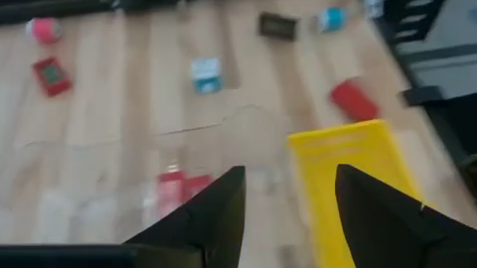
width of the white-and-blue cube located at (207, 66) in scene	4 centimeters.
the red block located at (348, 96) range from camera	44 centimeters.
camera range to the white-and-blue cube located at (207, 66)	44 centimeters.
